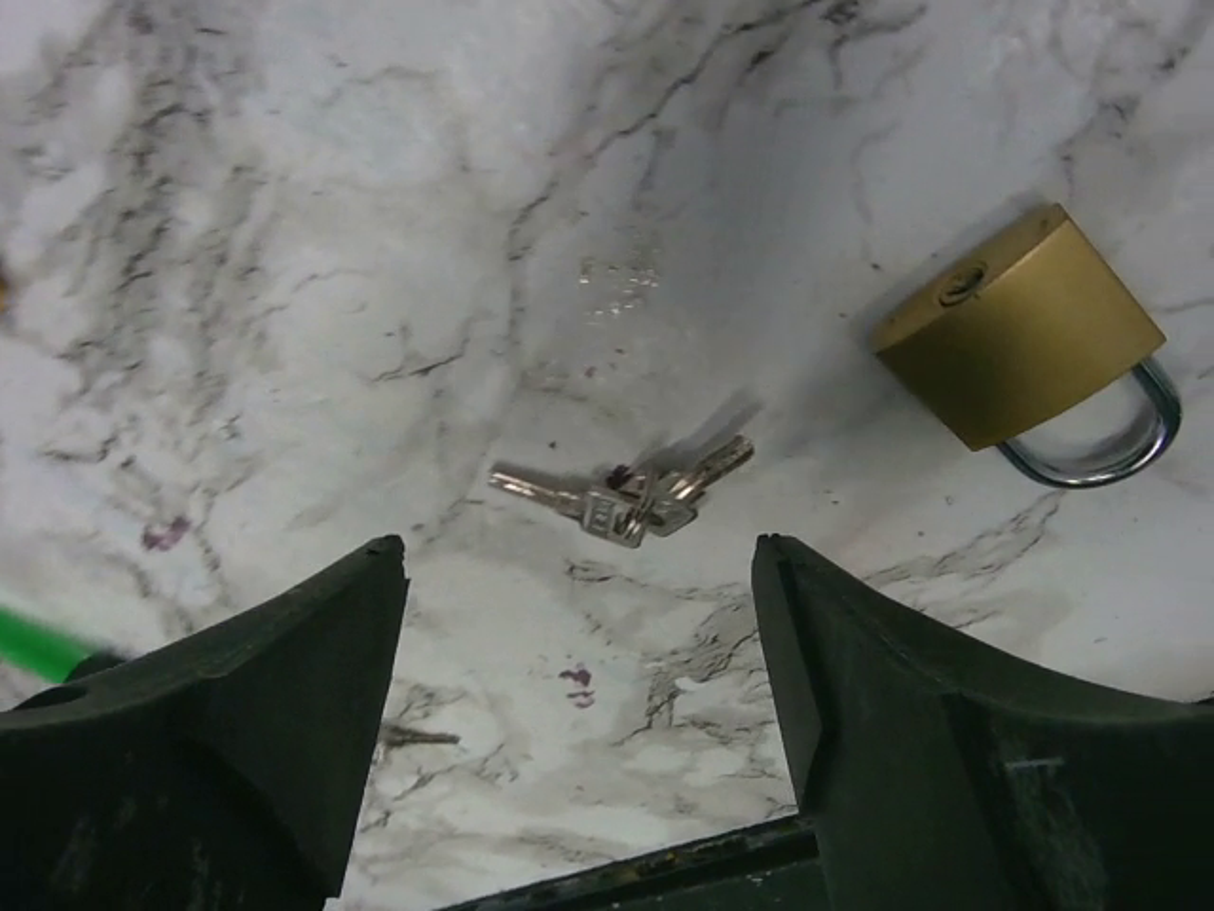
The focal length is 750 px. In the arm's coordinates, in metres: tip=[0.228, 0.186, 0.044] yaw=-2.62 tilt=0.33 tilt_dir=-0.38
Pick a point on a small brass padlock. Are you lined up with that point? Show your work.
Small brass padlock: at (1027, 327)
Going straight down, the gripper lands at: (617, 465)
Gap right in the image ≈ 0.075 m
Gap up in the image ≈ 0.046 m
Image right, in the arm's axes = (cos(yaw), sin(yaw)) = (cos(-2.62), sin(-2.62)) = (-0.867, -0.498)
Image up, in the arm's axes = (-sin(yaw), cos(yaw)) = (0.498, -0.867)
Move = gap right · image right + gap up · image up = 0.075 · (-0.867, -0.498) + 0.046 · (0.498, -0.867) = (-0.042, -0.077) m
Target = tip + move = (0.228, 0.186) + (-0.042, -0.077) = (0.186, 0.109) m
Distance to move = √((-0.042)² + (-0.077)²) = 0.088 m
Lined up (within 0.02 m)? 0.088 ≥ 0.02, so no
